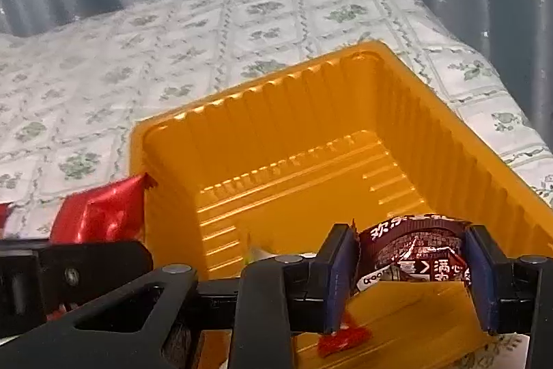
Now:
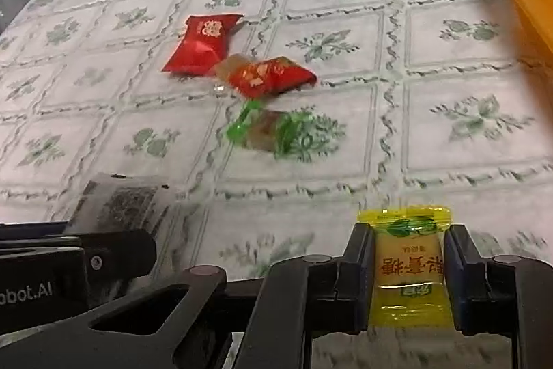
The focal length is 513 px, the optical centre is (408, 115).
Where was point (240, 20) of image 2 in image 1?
[12, 204]
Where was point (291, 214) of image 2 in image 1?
out of view
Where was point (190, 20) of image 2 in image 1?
out of view
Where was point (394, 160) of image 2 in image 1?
hidden
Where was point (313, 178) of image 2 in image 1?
hidden
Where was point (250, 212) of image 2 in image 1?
out of view
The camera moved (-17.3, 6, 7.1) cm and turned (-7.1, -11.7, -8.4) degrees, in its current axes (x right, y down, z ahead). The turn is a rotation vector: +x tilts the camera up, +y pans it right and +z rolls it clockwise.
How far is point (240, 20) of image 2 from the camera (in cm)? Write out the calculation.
Match in image 1: (12, 204)
Lens distortion: too large to triangulate
Depth by eye ≈ 39.5 cm
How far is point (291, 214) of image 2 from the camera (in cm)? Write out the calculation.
Match in image 1: out of view, so can't triangulate
Depth by eye ≈ 24.2 cm
